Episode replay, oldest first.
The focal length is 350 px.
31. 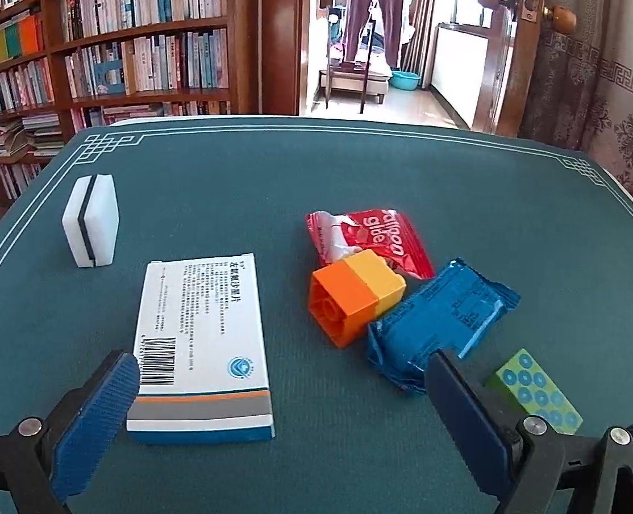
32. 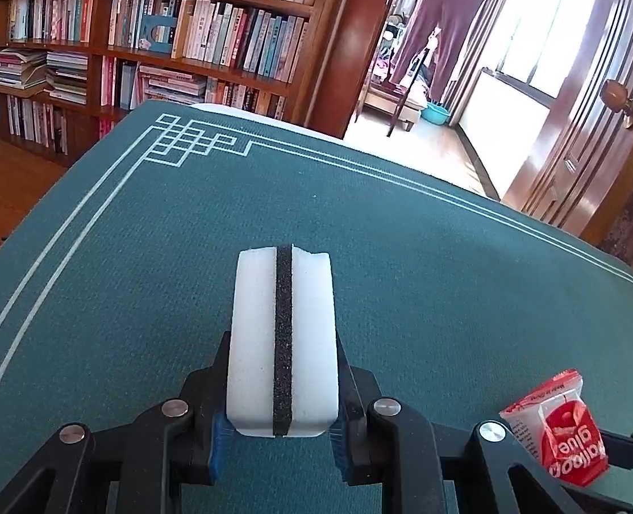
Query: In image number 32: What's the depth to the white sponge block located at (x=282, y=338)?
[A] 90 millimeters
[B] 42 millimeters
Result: A
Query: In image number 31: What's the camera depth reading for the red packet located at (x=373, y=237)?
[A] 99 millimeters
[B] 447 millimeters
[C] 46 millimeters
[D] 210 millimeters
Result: D
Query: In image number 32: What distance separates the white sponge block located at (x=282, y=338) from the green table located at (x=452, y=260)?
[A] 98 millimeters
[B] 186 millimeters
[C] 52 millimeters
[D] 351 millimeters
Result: B
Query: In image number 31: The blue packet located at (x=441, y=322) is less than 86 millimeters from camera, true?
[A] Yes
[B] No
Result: B
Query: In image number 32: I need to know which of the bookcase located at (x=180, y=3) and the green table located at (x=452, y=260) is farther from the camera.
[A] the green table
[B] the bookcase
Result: B
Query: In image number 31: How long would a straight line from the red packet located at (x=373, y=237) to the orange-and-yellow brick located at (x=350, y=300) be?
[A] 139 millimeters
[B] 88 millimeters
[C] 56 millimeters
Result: C
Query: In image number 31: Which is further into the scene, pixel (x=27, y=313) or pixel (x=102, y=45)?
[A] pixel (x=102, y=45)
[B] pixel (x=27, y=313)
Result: A
